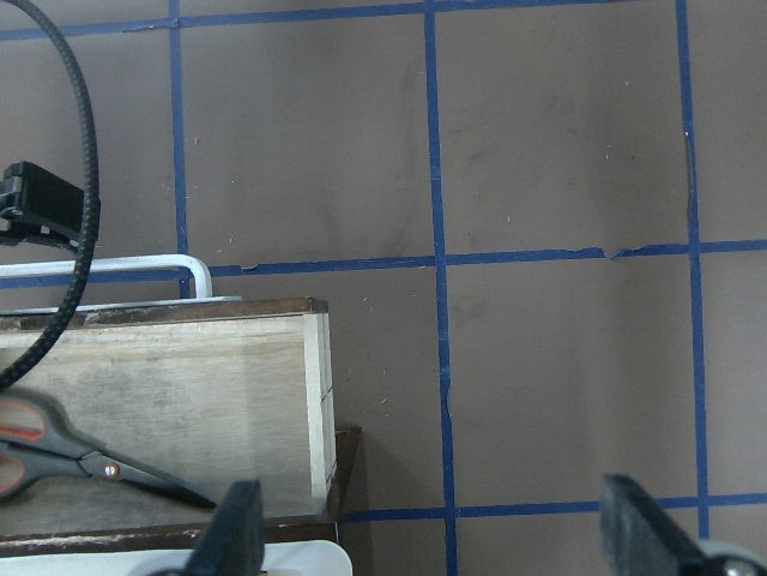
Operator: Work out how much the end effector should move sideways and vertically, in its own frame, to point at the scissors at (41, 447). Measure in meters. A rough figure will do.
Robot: Left 0.23 meters, down 0.06 meters.
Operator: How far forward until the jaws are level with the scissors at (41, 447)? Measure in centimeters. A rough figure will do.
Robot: 17 centimeters.
